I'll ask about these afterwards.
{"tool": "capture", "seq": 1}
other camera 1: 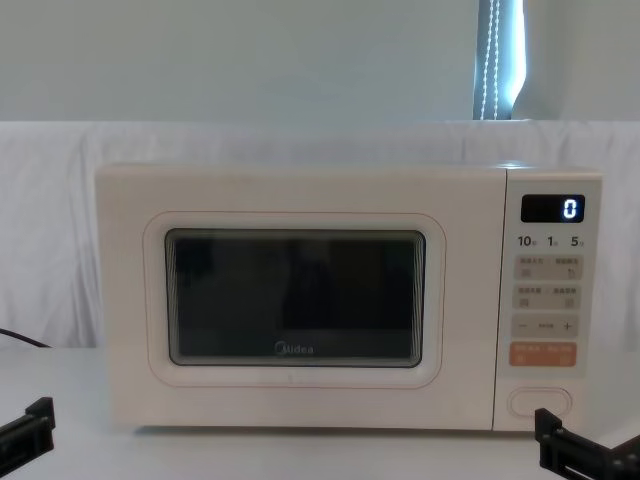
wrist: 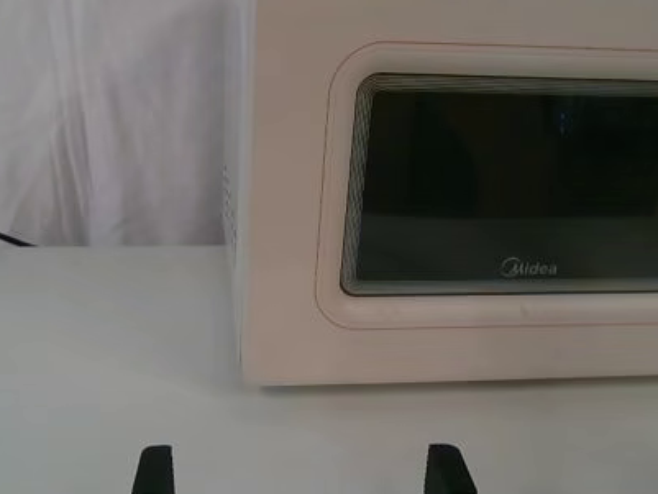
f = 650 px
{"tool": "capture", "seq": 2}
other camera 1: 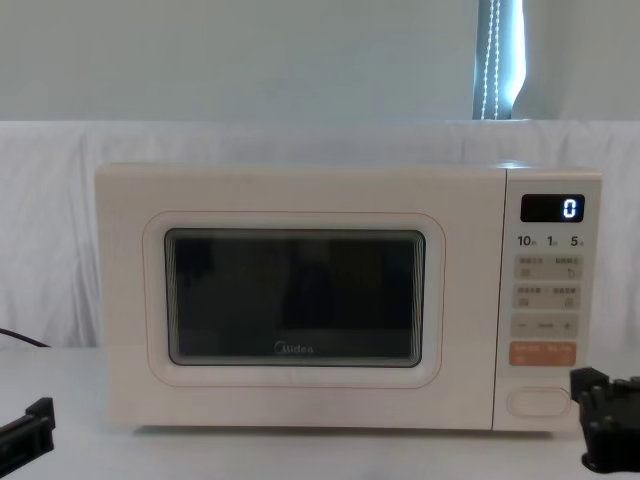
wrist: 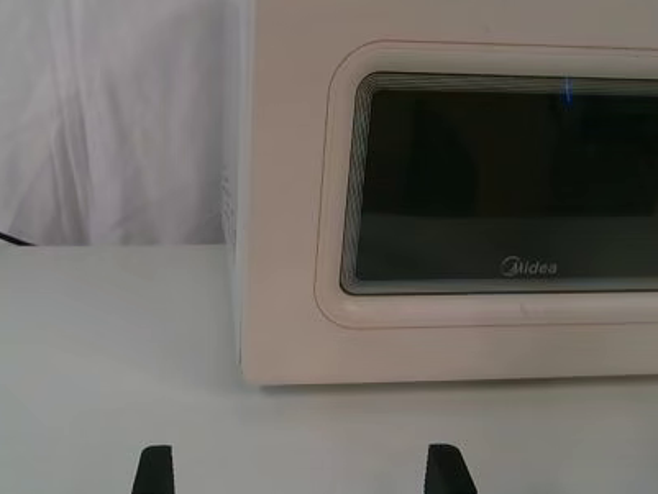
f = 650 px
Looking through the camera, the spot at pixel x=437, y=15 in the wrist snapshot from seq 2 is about three hundred twenty-eight millimetres away.
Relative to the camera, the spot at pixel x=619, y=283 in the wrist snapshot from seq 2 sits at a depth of four hundred twenty-nine millimetres.
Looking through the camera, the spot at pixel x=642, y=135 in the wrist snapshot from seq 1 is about three hundred eighty-seven millimetres away.
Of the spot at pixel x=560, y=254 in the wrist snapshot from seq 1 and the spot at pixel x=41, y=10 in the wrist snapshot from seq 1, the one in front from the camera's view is the spot at pixel x=560, y=254 in the wrist snapshot from seq 1.
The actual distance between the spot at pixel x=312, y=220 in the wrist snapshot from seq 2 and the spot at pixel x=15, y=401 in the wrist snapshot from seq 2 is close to two hundred eight millimetres.
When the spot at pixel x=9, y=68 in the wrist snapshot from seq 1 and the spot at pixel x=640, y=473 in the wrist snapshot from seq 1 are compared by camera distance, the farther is the spot at pixel x=9, y=68 in the wrist snapshot from seq 1.
